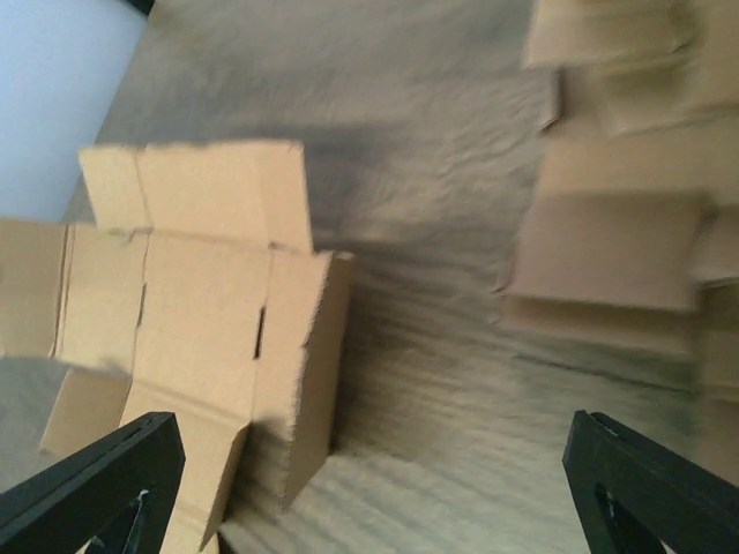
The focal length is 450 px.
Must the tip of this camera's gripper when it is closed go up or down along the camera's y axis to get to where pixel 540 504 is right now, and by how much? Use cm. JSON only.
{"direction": "down", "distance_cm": 4.4}

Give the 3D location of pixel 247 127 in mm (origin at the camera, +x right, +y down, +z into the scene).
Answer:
(-100, -124, 374)

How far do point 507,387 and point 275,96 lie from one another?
11.60 inches

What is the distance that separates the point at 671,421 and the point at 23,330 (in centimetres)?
37.2

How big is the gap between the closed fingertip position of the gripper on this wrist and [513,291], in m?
0.073

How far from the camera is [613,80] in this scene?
0.145 metres

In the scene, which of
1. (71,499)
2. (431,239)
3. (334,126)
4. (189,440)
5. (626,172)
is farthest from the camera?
(334,126)

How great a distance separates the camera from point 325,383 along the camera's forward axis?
0.212 meters

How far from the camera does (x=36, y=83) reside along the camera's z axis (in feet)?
2.136

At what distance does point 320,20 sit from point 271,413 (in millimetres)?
302

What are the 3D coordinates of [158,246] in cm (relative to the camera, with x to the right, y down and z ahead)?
(-13.3, -2.0, 28.6)

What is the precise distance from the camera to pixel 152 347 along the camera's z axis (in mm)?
282

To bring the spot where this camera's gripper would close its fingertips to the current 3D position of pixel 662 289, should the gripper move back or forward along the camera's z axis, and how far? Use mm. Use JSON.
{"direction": "forward", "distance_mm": 28}

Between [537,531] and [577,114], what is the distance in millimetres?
141

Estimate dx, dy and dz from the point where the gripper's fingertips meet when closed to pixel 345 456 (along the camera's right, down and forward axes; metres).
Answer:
(-0.012, 0.050, 0.116)

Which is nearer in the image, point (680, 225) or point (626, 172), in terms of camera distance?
point (680, 225)

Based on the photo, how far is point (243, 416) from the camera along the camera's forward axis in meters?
0.242

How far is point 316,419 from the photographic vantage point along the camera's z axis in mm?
204

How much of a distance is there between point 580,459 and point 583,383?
0.252 feet

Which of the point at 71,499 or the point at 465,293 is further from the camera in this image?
the point at 465,293

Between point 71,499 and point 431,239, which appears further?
point 431,239

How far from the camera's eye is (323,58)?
0.334 meters

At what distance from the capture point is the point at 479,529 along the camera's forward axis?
0.164m

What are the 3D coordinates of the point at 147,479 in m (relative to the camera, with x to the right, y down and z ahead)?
(-0.040, 0.036, 0.080)

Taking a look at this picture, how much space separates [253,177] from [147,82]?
1.594 feet

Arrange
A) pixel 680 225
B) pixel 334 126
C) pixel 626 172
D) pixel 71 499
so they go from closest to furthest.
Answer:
pixel 71 499 → pixel 680 225 → pixel 626 172 → pixel 334 126

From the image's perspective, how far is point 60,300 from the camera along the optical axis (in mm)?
319
